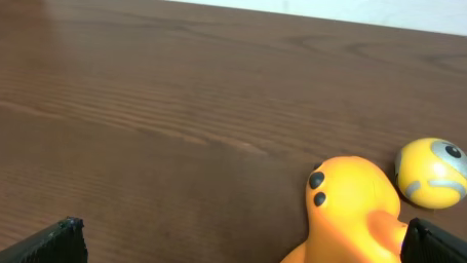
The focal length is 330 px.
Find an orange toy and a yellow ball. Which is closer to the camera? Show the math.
Orange toy: at (345, 262), depth ≈ 18.8 cm
Yellow ball: at (432, 163), depth ≈ 25.5 cm
Comparison: 18.8 < 25.5
Closer: orange toy
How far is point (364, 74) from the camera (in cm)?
44.9
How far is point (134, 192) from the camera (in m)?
0.289
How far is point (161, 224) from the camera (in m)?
0.266
